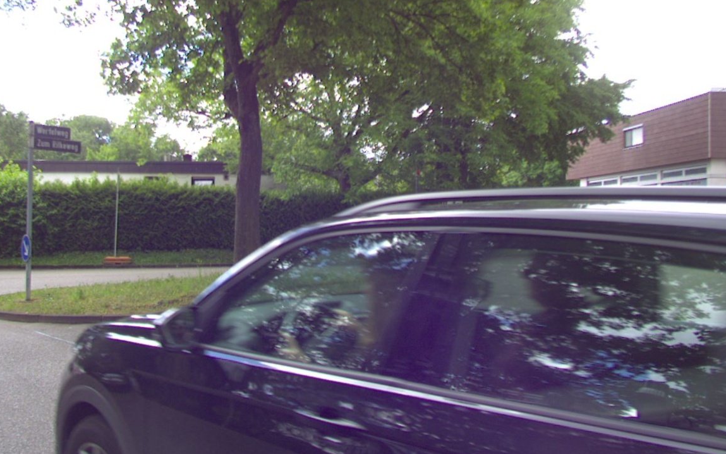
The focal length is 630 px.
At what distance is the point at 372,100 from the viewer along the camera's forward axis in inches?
745

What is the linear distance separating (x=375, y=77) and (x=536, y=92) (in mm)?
9277

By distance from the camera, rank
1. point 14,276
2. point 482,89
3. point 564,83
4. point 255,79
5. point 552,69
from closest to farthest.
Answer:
point 255,79 → point 482,89 → point 14,276 → point 552,69 → point 564,83

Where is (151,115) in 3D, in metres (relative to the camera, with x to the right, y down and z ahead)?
(-10.15, -5.24, 29.15)

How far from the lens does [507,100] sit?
14.3 m

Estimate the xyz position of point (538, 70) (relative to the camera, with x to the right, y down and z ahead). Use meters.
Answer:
(6.04, -5.35, 23.19)

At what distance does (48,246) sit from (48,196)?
162cm

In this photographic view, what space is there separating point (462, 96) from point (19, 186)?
14005 mm

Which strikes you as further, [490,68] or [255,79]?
[490,68]

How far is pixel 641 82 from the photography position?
30.4 meters

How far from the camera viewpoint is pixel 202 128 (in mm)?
30591

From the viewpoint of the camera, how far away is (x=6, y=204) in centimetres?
1850

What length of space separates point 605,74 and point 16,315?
29.4 m

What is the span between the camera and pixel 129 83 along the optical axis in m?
15.7

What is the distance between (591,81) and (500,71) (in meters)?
20.3

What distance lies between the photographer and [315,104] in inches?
885

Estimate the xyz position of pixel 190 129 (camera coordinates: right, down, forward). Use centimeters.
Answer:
(-848, -467, 3005)

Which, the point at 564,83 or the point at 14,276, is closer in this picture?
the point at 14,276

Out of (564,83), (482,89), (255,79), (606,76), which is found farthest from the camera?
(606,76)

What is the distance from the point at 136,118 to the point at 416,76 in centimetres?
1692

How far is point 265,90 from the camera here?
41.7ft

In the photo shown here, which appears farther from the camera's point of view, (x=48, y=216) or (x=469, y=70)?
(x=48, y=216)

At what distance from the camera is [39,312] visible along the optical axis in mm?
8639
